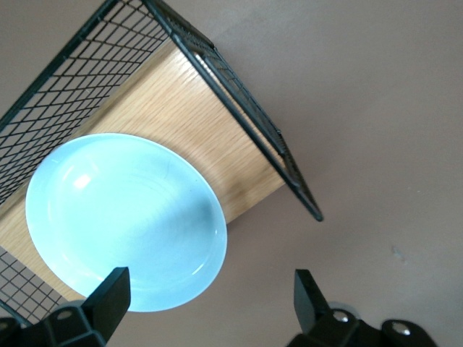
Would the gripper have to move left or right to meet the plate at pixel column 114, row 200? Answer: It's left for the plate at pixel column 114, row 200.
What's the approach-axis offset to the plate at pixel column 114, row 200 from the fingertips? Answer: It's 10.6 cm.
